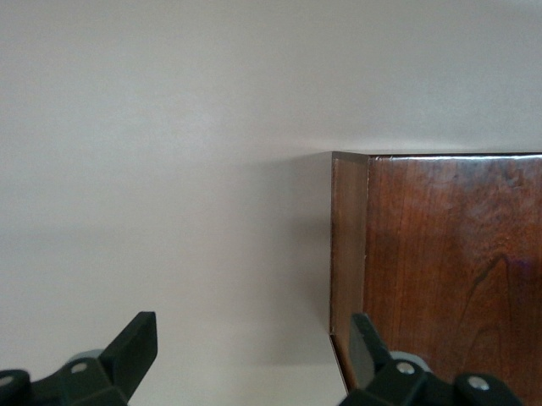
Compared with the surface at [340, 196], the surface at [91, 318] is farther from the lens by 0.101m.
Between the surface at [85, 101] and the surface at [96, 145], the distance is 0.071m.
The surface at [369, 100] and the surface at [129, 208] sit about 0.450m from each other.
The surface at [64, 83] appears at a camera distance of 0.533m.
